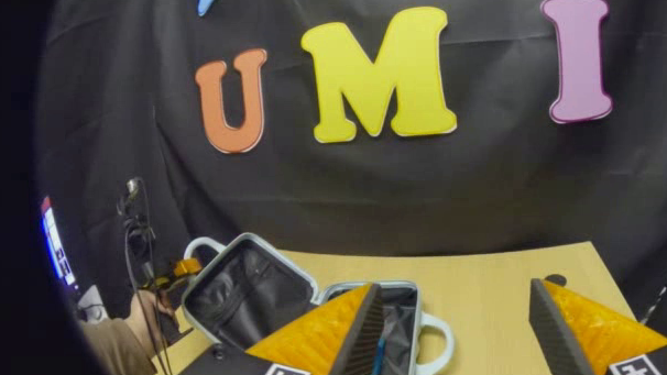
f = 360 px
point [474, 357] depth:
0.586 meters
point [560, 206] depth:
0.748 meters
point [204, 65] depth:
1.030 meters
